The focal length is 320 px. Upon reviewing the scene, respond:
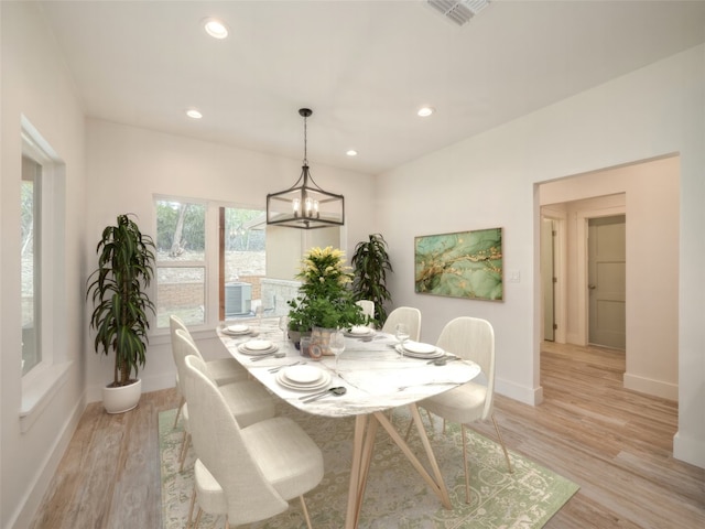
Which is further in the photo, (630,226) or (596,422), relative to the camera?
(630,226)

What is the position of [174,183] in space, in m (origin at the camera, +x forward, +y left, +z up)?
(3.53, 1.94, 0.88)

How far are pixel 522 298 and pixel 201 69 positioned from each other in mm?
3360

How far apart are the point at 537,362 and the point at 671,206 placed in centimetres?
210

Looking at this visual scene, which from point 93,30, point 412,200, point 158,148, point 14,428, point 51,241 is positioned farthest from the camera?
point 412,200

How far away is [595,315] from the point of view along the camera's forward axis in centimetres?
516

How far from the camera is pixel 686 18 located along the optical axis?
188cm

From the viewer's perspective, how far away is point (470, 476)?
2.00 meters

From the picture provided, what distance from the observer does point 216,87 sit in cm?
259

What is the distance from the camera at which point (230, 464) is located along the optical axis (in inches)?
42.3

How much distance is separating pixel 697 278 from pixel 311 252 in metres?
2.54

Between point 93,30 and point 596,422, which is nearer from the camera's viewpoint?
point 93,30

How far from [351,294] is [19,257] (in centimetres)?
179

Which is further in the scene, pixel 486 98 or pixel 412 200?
pixel 412 200

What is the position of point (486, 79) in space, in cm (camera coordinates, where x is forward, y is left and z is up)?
(249, -103, 142)

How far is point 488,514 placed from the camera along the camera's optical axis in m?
1.70

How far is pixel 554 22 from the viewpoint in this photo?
191 cm

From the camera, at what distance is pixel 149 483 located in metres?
1.95

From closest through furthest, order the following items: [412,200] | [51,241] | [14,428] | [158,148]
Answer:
1. [14,428]
2. [51,241]
3. [158,148]
4. [412,200]

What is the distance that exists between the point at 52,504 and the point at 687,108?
4583 millimetres

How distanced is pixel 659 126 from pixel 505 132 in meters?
1.22

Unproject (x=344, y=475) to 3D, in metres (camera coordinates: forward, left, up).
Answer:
(2.02, 0.05, -1.32)

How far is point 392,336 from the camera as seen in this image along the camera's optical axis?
2.54 m
